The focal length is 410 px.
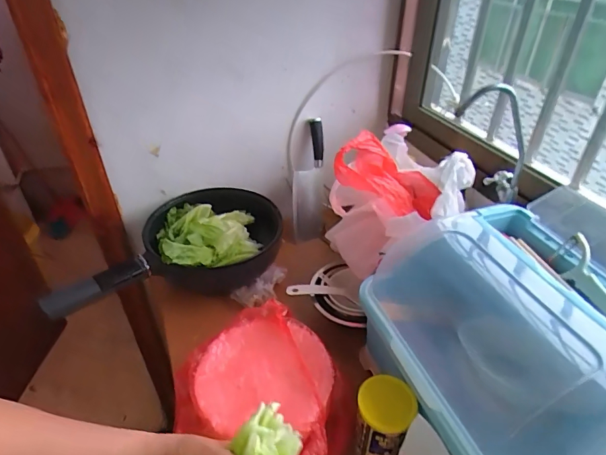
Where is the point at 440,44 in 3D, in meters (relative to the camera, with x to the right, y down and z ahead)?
(0.295, -0.392, 0.878)

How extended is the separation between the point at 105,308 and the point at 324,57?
148.2 centimetres

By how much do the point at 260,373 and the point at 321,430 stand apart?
0.127 metres

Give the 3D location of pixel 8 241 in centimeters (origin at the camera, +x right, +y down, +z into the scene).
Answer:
(-90.9, 4.3, 124.6)

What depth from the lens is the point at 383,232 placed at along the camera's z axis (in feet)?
2.282

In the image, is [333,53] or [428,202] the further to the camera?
[428,202]

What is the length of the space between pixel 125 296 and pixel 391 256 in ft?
2.284

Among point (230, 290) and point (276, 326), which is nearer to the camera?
point (276, 326)

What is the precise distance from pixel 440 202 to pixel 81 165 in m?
0.655

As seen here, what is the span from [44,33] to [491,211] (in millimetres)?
734

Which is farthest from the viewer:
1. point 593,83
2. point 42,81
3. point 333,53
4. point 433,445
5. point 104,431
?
point 593,83

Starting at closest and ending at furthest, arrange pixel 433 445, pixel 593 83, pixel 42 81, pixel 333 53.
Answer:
1. pixel 433 445
2. pixel 333 53
3. pixel 42 81
4. pixel 593 83

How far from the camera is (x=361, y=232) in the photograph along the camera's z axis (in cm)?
73.9

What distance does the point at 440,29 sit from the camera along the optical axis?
0.811m

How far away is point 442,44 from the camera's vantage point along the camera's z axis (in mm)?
888

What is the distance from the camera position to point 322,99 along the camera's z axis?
951 mm

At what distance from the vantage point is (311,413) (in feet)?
1.794

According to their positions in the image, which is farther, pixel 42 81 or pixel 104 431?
pixel 42 81

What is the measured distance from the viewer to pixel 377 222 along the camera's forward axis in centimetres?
70.2

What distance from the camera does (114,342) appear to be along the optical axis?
5.575 feet

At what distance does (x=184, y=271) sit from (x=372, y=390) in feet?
1.285

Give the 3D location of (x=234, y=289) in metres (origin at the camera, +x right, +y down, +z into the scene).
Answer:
(-0.136, 0.122, 0.801)

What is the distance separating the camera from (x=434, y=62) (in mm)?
940
